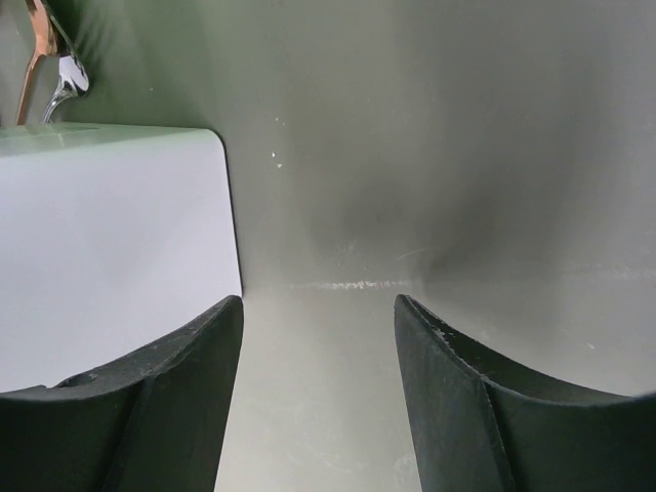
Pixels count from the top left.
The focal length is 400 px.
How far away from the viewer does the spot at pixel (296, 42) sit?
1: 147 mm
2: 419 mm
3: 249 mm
1
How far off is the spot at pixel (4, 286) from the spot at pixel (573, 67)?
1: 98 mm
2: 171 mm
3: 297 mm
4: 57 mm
2
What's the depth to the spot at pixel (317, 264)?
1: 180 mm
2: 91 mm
1
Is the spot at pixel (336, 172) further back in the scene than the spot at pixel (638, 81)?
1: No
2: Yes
2
